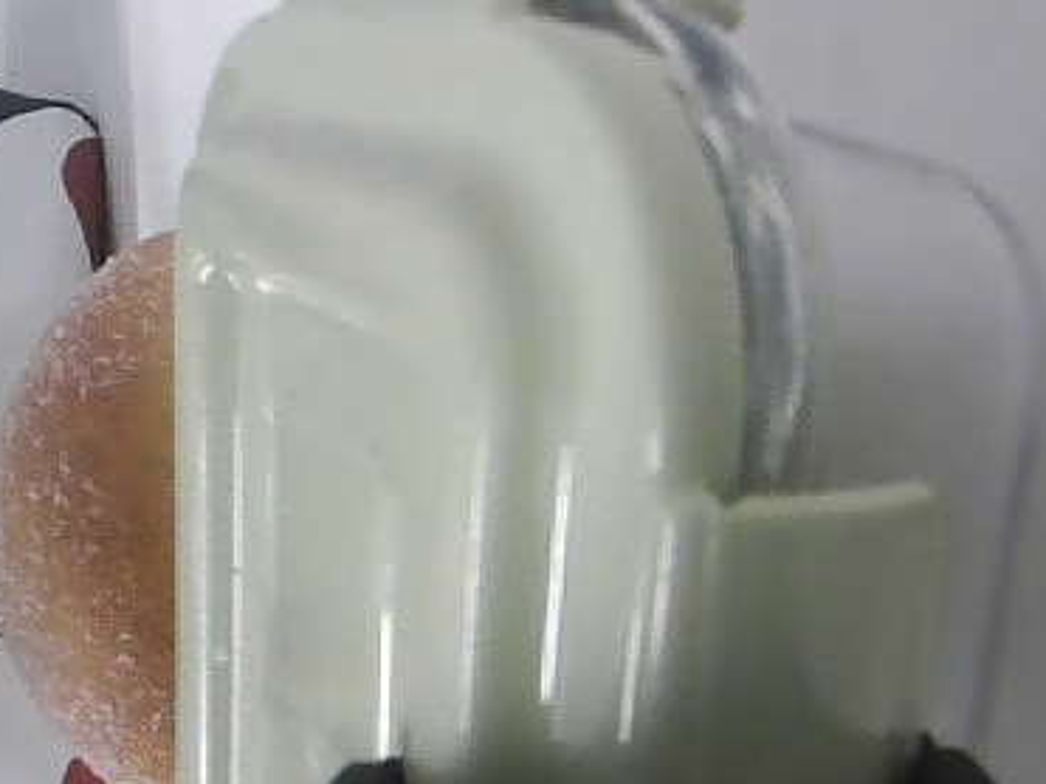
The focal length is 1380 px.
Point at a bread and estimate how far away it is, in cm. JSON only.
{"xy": [88, 556], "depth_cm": 22.6}
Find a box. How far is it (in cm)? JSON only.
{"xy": [517, 359], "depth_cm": 9.5}
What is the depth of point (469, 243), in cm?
9.8
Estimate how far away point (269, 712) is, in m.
0.145
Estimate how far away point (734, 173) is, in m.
0.096
